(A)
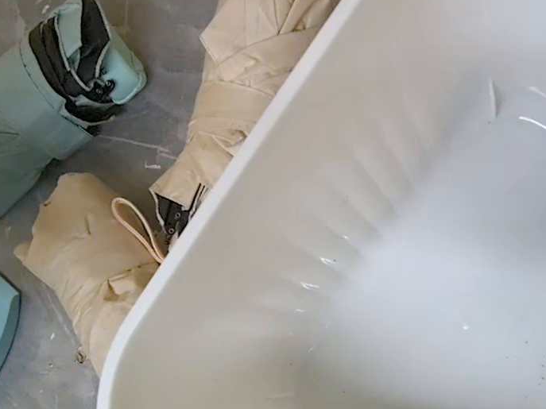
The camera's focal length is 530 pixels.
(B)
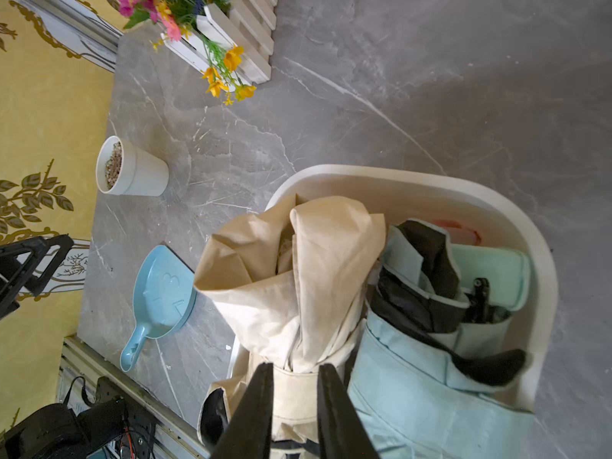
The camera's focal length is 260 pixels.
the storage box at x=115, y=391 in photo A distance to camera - 7.5 inches.
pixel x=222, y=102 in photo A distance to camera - 12.1 inches.
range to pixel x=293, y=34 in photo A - 12.0 inches.
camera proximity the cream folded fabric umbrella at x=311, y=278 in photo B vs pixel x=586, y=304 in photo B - The cream folded fabric umbrella at x=311, y=278 in photo B.
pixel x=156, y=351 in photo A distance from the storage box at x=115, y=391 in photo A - 0.8 inches.
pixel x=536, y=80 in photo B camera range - 9.5 inches.
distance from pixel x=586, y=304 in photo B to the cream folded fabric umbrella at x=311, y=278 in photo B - 9.4 inches.
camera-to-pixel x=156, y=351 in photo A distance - 7.9 inches.
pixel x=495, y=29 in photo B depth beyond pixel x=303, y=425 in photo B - 4.5 inches.
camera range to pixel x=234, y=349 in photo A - 9.6 inches.
